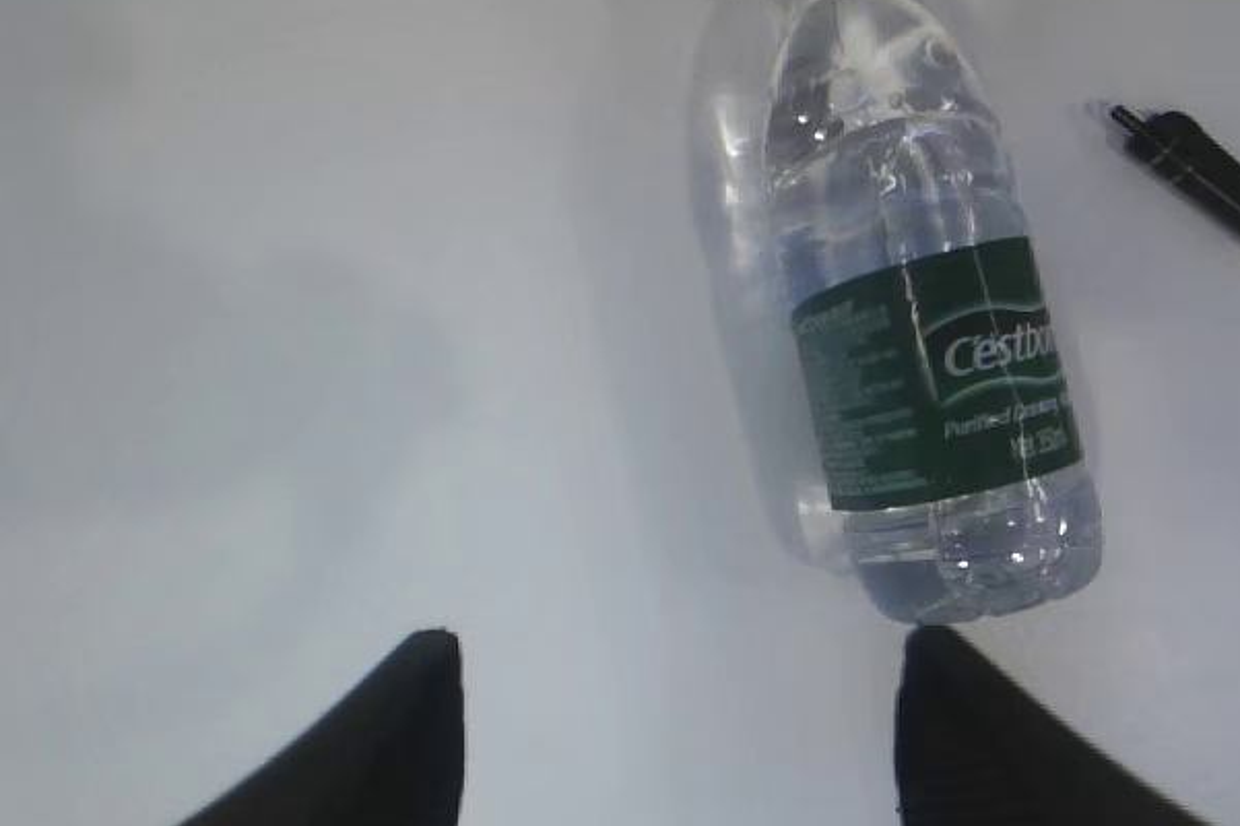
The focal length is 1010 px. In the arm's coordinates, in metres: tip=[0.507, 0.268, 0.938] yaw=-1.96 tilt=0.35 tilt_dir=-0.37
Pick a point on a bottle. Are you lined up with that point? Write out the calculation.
Bottle: pixel (941, 409)
Spot straight below the gripper: (677, 535)
Gap right in the image: about 0.059 m
Gap up in the image: about 0.035 m
Image right, in the arm's axes = (cos(yaw), sin(yaw)) = (cos(-1.96), sin(-1.96)) = (-0.379, -0.925)
Image up, in the arm's axes = (-sin(yaw), cos(yaw)) = (0.925, -0.379)
Move = gap right * image right + gap up * image up = 0.059 * (-0.379, -0.925) + 0.035 * (0.925, -0.379) = (0.010, -0.068) m
New position = tip + move = (0.507, 0.268) + (0.010, -0.068) = (0.517, 0.200) m
Length of the move = sqrt(0.010^2 + (-0.068)^2) = 0.069 m
Lined up (within 0.02 m)? 0.069 >= 0.02, so no
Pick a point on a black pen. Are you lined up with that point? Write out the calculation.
Black pen: pixel (1166, 141)
Spot straight below the gripper: (677, 535)
Gap right in the image: about 0.131 m
Gap up in the image: about 0.108 m
Image right, in the arm's axes = (cos(yaw), sin(yaw)) = (cos(-1.96), sin(-1.96)) = (-0.379, -0.925)
Image up, in the arm's axes = (-sin(yaw), cos(yaw)) = (0.925, -0.379)
Move = gap right * image right + gap up * image up = 0.131 * (-0.379, -0.925) + 0.108 * (0.925, -0.379) = (0.050, -0.162) m
New position = tip + move = (0.507, 0.268) + (0.050, -0.162) = (0.557, 0.106) m
Length of the move = sqrt(0.050^2 + (-0.162)^2) = 0.170 m
Lined up (within 0.02 m)? 0.170 >= 0.02, so no
